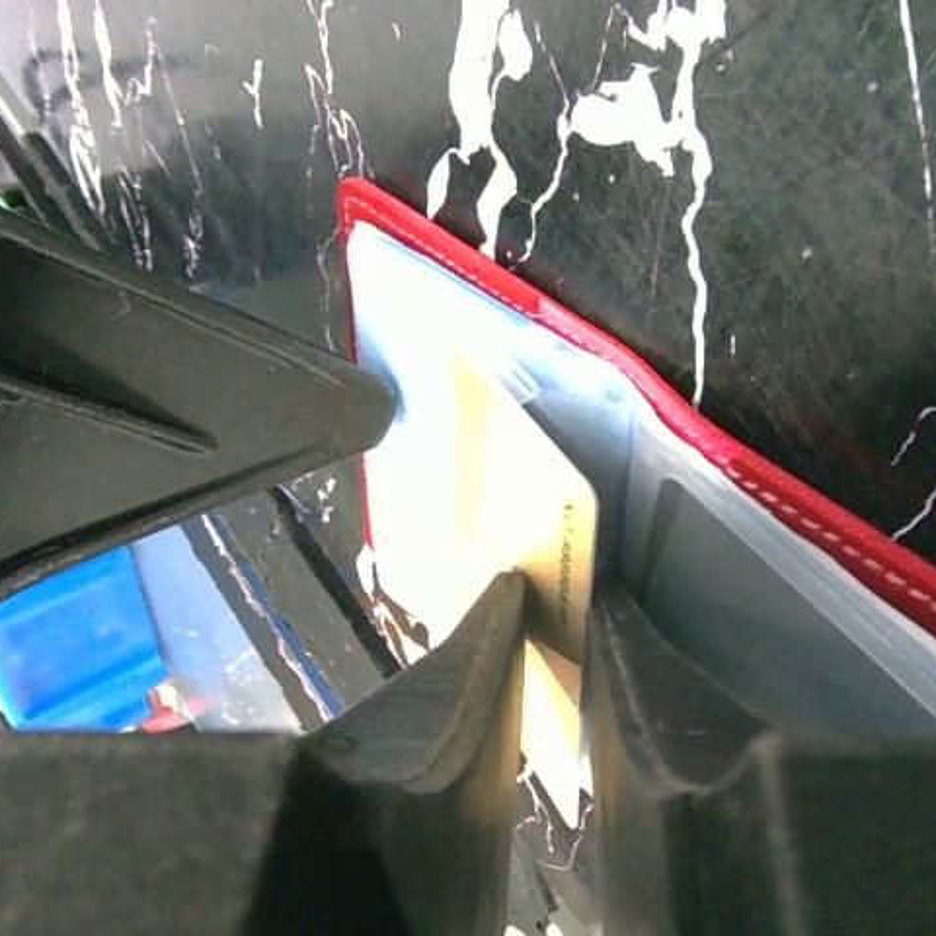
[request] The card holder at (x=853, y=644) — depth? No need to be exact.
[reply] Close to 11 cm.
